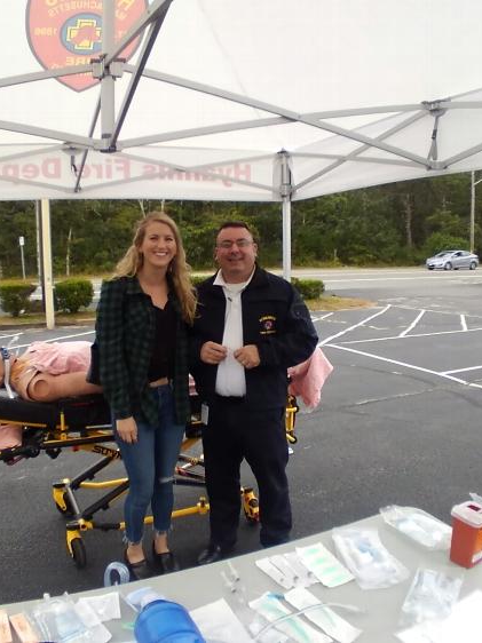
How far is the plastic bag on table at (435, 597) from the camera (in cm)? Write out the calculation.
Edge pixels: (405, 597), (459, 597)
Physical span ~ 16.2 cm
Apparent span = 459 - 405 = 54 px
Focal length ~ 530 px
Distance from the camera = focal length * physical span / apparent span = 530 * 16.2 / 54 = 159.0 cm
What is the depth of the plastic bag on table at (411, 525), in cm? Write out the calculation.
Edge pixels: (381, 508), (449, 548)
Physical span ~ 29.4 cm
Apparent span = sqrt((449 - 381)**2 + (548 - 508)**2) = 79 px
Distance from the camera = focal length * physical span / apparent span = 530 * 29.4 / 79 = 197.2 cm
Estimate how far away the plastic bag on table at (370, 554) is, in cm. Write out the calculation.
Edge pixels: (343, 527), (390, 586)
Physical span ~ 25.3 cm
Apparent span = sqrt((390 - 343)**2 + (586 - 527)**2) = 75 px
Distance from the camera = focal length * physical span / apparent span = 530 * 25.3 / 75 = 178.8 cm
